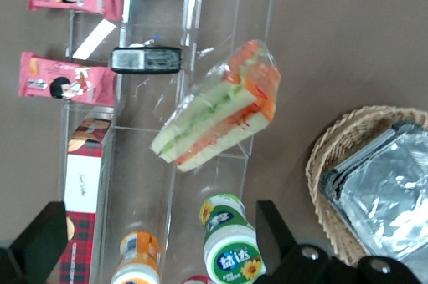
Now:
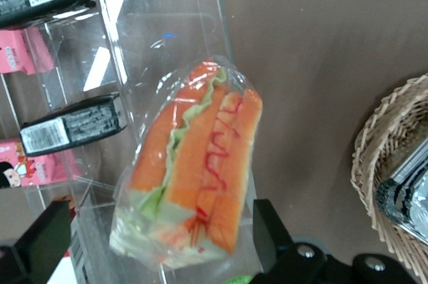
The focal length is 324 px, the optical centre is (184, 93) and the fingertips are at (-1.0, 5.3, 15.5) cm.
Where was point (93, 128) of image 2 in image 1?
[163, 64]
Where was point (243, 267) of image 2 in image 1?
[230, 188]
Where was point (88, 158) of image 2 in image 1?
[120, 97]
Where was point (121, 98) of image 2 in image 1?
[184, 51]
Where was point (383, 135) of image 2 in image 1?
[338, 136]
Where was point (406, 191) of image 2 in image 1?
[342, 178]
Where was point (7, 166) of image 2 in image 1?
[66, 81]
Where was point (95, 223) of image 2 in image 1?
[112, 141]
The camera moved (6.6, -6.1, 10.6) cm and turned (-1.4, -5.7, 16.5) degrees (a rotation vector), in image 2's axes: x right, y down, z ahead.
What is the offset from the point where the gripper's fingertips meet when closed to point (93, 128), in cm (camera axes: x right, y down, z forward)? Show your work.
In image 1: (163, 64)
Lens distortion: small
Corrected for the turn = (163, 64) rotated by (1.4, 5.7, -16.5) degrees = (186, 59)
Shift in x = 186 - 93 = 93 px
Pixels from centre = 186 - 184 = 2 px
Depth = (focal length * move right - pixels from centre * move ahead) / shift = (324 * 6.6 - 2 * 10.6) / 93 = (2138.4 - 21.2) / 93 = 2117.2 / 93 = 22.8 cm
Right of the camera = (x - centre x) * depth / focal length = (93 - 184) * 22.8 / 324 = -6.4 cm
Down from the camera = (y - centre y) * depth / focal length = (128 - 93) * 22.8 / 324 = 2.5 cm
Offset = (right, down, depth) - fingertips = (-6.4, 2.5, 22.8) - (-1.0, 5.3, 15.5) = (-5.4, -2.8, 7.3) cm
Would the fingertips close on that exact spot? no
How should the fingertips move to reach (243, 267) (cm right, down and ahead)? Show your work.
In image 1: (230, 188)
Lens distortion: small
Corrected for the turn = (230, 188) rotated by (1.4, 5.7, -16.5) degrees = (287, 160)
Shift in y = 160 - 267 = -107 px
Pixels from centre = 160 - 93 = 67 px
Depth = (focal length * move down - pixels from centre * move ahead) / shift = (324 * (-6.1) - 67 * 10.6) / (-107) = (-1976.4 - 710.2) / (-107) = -2686.6 / (-107) = 25.1 cm
Right of the camera ≈ 4.6 cm
Down from the camera ≈ 13.7 cm
Offset = (right, down, depth) - fingertips = (4.6, 13.7, 25.1) - (-1.0, 5.3, 15.5) = (5.6, 8.4, 9.6) cm
Would the fingertips close on that exact spot? no
